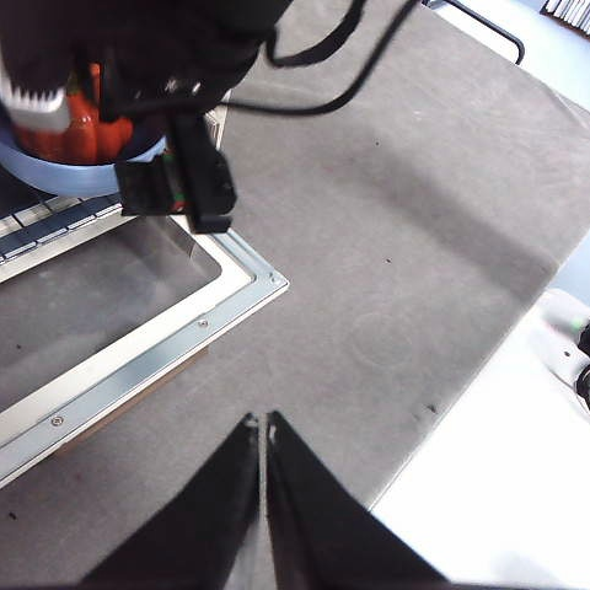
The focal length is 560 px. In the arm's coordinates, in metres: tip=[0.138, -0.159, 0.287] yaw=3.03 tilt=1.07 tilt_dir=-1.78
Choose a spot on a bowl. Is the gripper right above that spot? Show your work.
Bowl: at (47, 172)
Going straight down, the gripper lands: below the image
Offset right in the image ≈ -0.124 m
Offset up in the image ≈ 0.244 m
Image right, in the arm's axes = (cos(yaw), sin(yaw)) = (cos(3.03), sin(3.03)) = (-0.994, 0.111)
Image up, in the arm's axes = (-sin(yaw), cos(yaw)) = (-0.111, -0.994)
Move = offset right · image right + offset up · image up = -0.124 · (-0.994, 0.111) + 0.244 · (-0.111, -0.994) = (0.096, -0.256) m
Goal = tip + move = (0.138, -0.159) + (0.096, -0.256) = (0.234, -0.415) m
Distance to move = √(0.096² + (-0.256)²) = 0.273 m
Lined up (within 0.02 m)? 0.273 ≥ 0.02, so no
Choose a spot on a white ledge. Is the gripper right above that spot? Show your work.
White ledge: at (525, 456)
Going straight down, the gripper lands: below the image
Offset right in the image ≈ 0.266 m
Offset up in the image ≈ 0.130 m
Image right, in the arm's axes = (cos(yaw), sin(yaw)) = (cos(3.03), sin(3.03)) = (-0.994, 0.111)
Image up, in the arm's axes = (-sin(yaw), cos(yaw)) = (-0.111, -0.994)
Move = offset right · image right + offset up · image up = 0.266 · (-0.994, 0.111) + 0.130 · (-0.111, -0.994) = (-0.279, -0.100) m
Goal = tip + move = (0.138, -0.159) + (-0.279, -0.100) = (-0.141, -0.259) m
Distance to move = √((-0.279)² + (-0.100)²) = 0.296 m
Lined up (within 0.02 m)? 0.296 ≥ 0.02, so no
